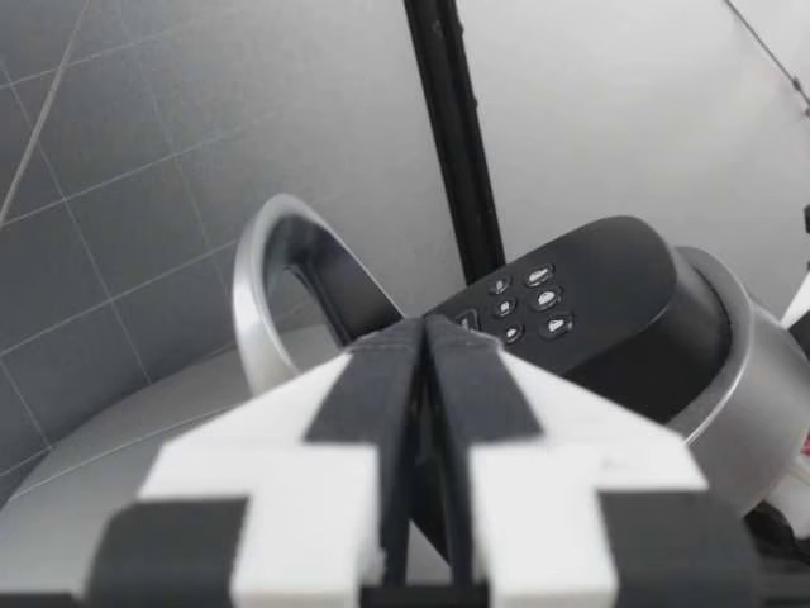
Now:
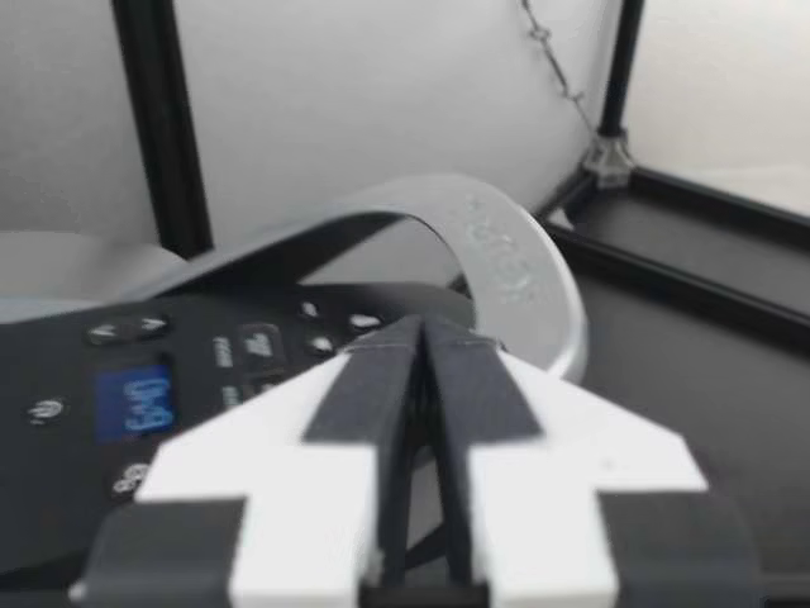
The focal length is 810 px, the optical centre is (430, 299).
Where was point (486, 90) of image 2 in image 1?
[769, 176]
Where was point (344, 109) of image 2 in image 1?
[632, 206]
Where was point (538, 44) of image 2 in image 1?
out of view
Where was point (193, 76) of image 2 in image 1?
[505, 192]
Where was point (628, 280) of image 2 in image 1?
out of view
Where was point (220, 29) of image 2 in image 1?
[526, 152]
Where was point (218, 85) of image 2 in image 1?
[525, 197]
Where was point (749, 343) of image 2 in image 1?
out of view
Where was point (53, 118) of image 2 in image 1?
[405, 234]
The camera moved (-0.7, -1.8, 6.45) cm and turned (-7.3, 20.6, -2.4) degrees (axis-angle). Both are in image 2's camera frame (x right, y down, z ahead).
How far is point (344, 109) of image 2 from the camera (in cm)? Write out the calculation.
Same point in image 1: (632, 206)
Lens distortion: small
Without the rotation = (632, 206) rotated by (7.3, -20.6, 2.4) degrees = (343, 104)
Disparity in y = 104 - 109 = -5 px, too small to triangulate
Depth ≈ 46.9 cm
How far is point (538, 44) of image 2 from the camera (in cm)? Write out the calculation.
Same point in image 1: out of view, so can't triangulate
Depth ≈ 62.2 cm
